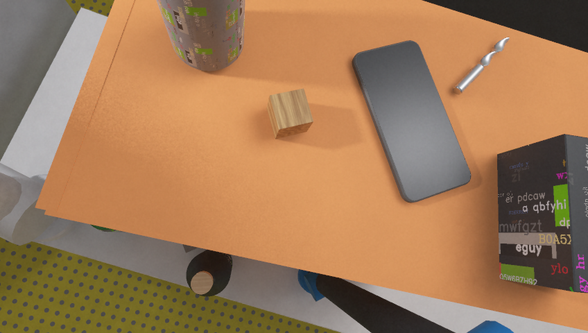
Q: Please report how much more distance separates the camera from the bottle located at [211, 271] than from pixel [276, 104]. Use metres.
A: Roughly 0.245 m
Q: How far back from the lens is pixel [348, 150] in metres?
A: Roughly 0.316 m
Q: distance from camera to the cube located at [289, 113] in metres?
A: Roughly 0.282 m
Q: Camera distance of the phone located at [410, 121] in metres?
A: Roughly 0.322 m
Q: Could you tell me how far apart the phone located at [410, 121] and the cube located at [289, 113] really are in metres?
A: Roughly 0.121 m
Q: How far is it from the bottle located at [211, 271] over to pixel [123, 73] in metres?
A: Roughly 0.335 m
